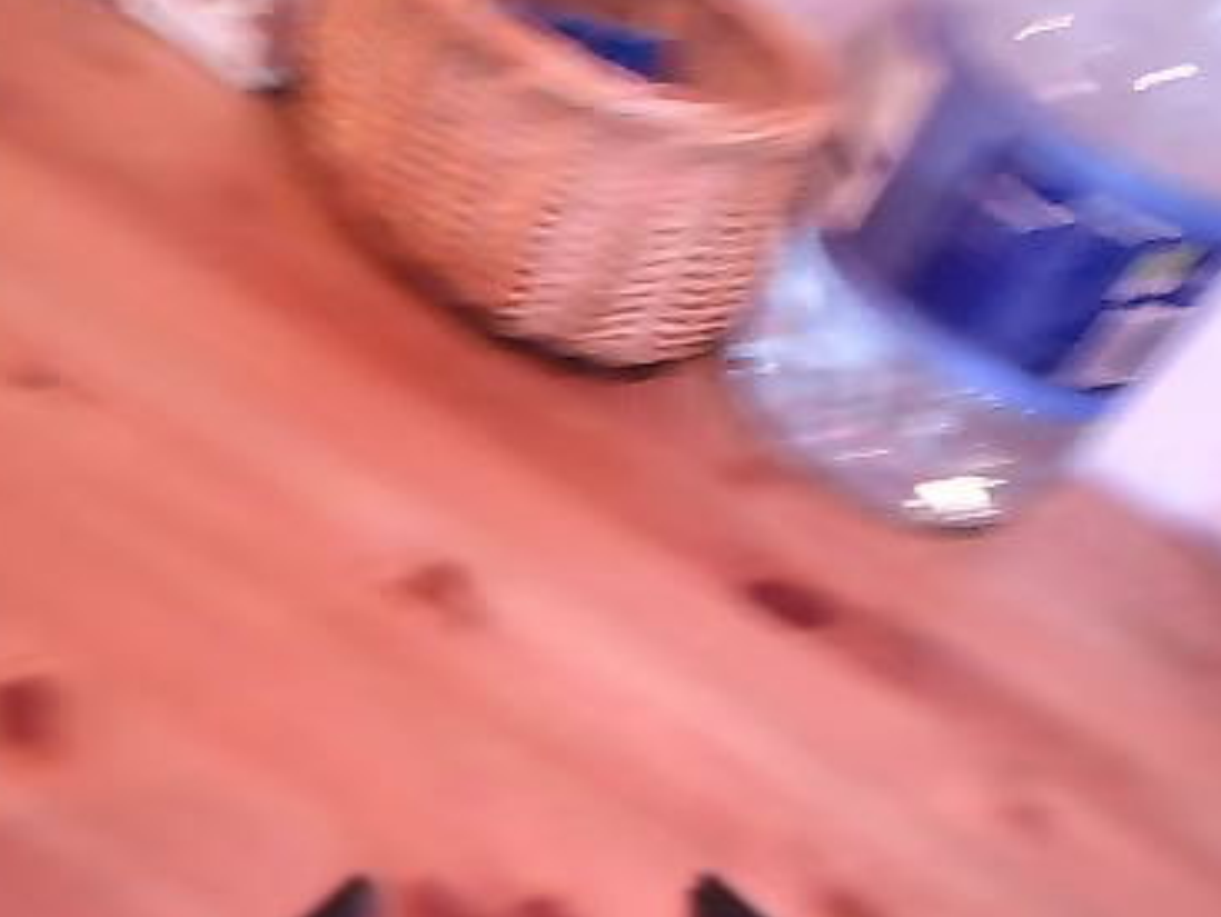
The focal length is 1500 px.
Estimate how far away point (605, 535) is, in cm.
56.1
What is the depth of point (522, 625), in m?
0.510
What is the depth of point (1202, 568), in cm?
72.4
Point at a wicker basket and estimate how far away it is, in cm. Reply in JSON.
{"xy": [602, 208], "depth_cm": 56.6}
